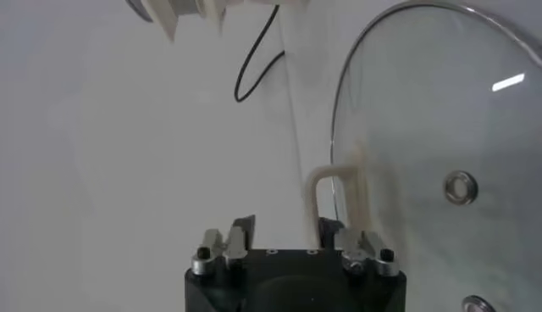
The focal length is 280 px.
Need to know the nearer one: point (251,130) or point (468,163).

Point (468,163)

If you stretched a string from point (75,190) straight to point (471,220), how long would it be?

About 64.7 centimeters

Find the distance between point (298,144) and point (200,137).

About 20.8 centimeters

